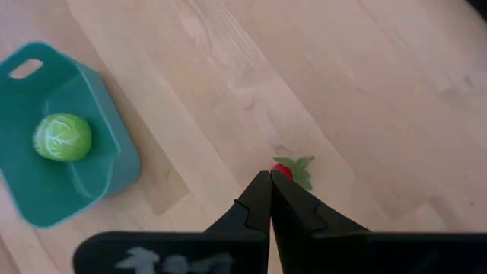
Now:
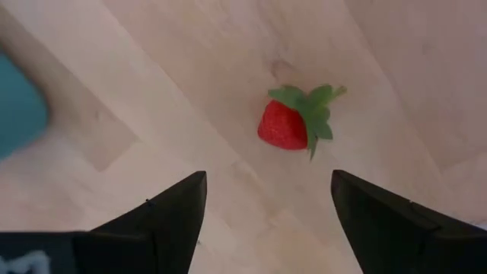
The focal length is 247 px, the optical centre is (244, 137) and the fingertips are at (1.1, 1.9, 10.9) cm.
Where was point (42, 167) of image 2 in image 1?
[119, 212]
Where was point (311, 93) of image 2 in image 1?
[297, 161]
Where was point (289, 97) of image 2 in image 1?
[285, 162]
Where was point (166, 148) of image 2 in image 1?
[207, 199]
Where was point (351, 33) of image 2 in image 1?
[317, 131]
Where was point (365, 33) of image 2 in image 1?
[325, 131]
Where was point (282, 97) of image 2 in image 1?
[281, 161]
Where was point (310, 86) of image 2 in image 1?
[297, 159]
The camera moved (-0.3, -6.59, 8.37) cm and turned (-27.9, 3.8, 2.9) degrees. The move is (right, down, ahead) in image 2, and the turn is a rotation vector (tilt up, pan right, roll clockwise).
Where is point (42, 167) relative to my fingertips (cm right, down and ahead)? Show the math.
Same point in image 1: (119, 212)
Lens distortion: small
Corrected for the turn = (119, 212) rotated by (27.9, -3.8, -2.9) degrees = (103, 96)
Shift in y = 96 - 167 = -71 px
Pixels from centre = 96 - 137 = -41 px
Depth = (focal length · move down - pixels from centre · move ahead) / shift = (247 · (-6.59) - (-41) · 8.37) / (-71) = (-1627.73 - (-343.17)) / (-71) = -1284.56 / (-71) = 18.1 cm
Right of the camera = (x - centre x) · depth / focal length = (42 - 244) · 18.1 / 247 = -14.8 cm
Down from the camera = (y - centre y) · depth / focal length = (167 - 137) · 18.1 / 247 = 2.2 cm
From the fingertips = (right, down, depth) - fingertips = (-14.8, 2.2, 18.1) - (1.1, 1.9, 10.9) = (-15.9, 0.3, 7.2) cm
Would closing now pinch that exact spot? no
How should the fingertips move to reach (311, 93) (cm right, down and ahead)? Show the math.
Same point in image 1: (297, 161)
Lens distortion: small
Corrected for the turn = (297, 161) rotated by (27.9, -3.8, -2.9) degrees = (281, 33)
Shift in y = 33 - 93 = -60 px
Pixels from centre = 33 - 137 = -104 px
Depth = (focal length · move down - pixels from centre · move ahead) / shift = (247 · (-6.59) - (-104) · 8.37) / (-60) = (-1627.73 - (-870.48)) / (-60) = -757.25 / (-60) = 12.6 cm
Right of the camera = (x - centre x) · depth / focal length = (311 - 244) · 12.6 / 247 = 3.4 cm
Down from the camera = (y - centre y) · depth / focal length = (93 - 137) · 12.6 / 247 = -2.2 cm
From the fingertips = (right, down, depth) - fingertips = (3.4, -2.2, 12.6) - (1.1, 1.9, 10.9) = (2.3, -4.1, 1.7) cm
Would closing now pinch that exact spot? no
